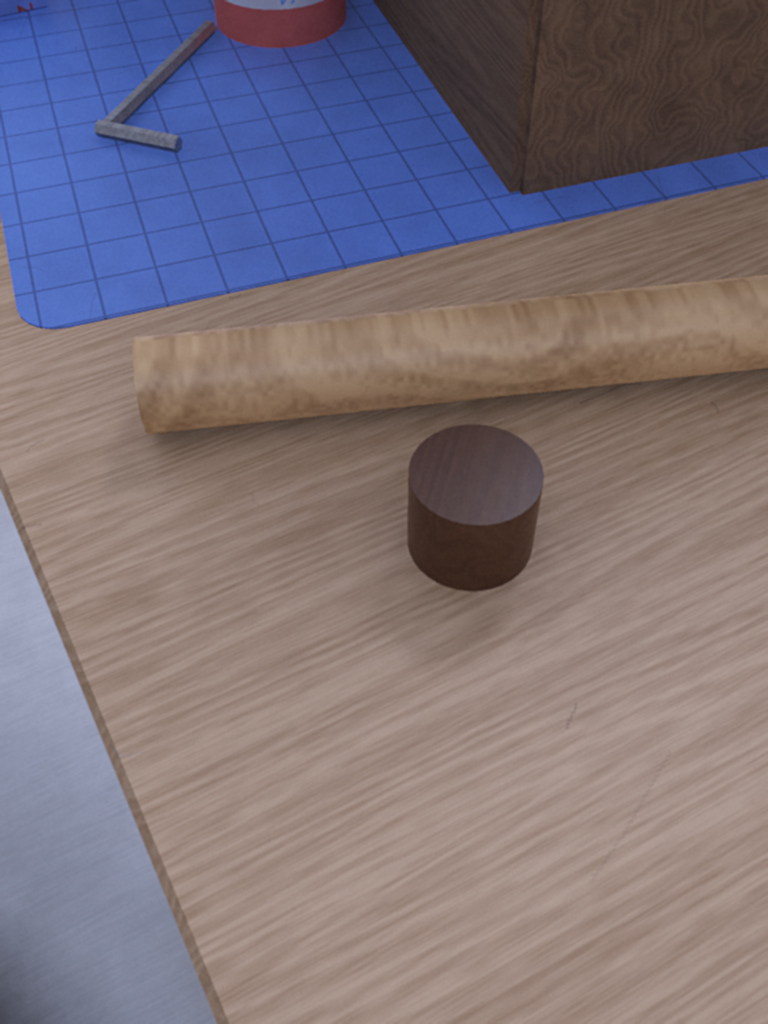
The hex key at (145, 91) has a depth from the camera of 37.7 cm.
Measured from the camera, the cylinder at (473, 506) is 22.3 cm away.
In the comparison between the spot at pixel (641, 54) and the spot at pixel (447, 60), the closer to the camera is the spot at pixel (641, 54).
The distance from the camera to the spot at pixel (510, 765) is 21.1 cm.
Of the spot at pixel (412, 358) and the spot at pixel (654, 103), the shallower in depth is the spot at pixel (412, 358).
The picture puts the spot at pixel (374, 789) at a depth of 20.7 cm.
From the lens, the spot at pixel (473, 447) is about 23.4 cm away.
